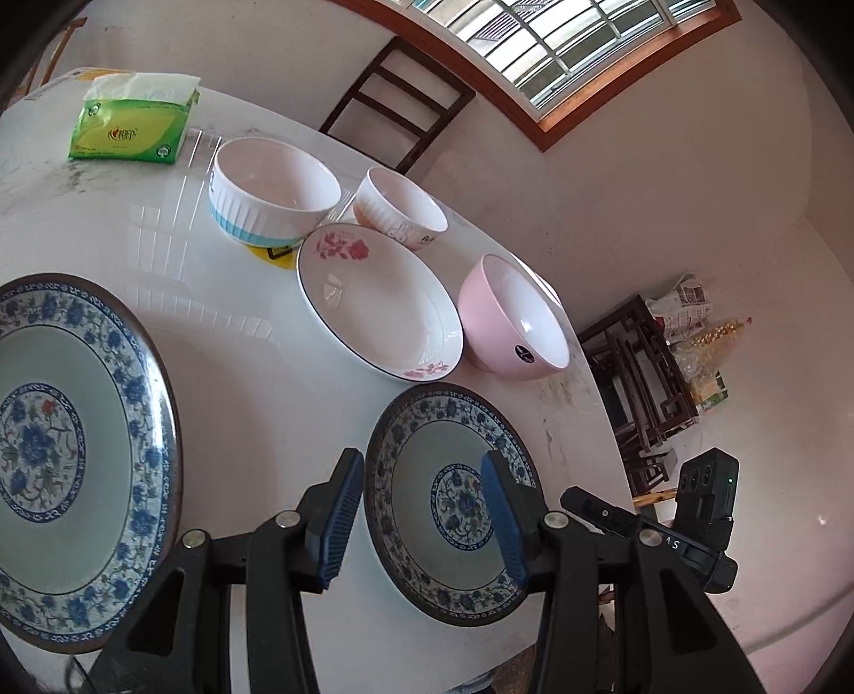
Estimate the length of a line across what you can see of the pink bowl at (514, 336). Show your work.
True size ≈ 12.6 cm
Edges: (472, 270), (536, 378)
Size in pixels = √((536 − 472)² + (378 − 270)²) = 126 px
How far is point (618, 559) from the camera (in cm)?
6.0
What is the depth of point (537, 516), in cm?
7.8
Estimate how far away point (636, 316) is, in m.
1.928
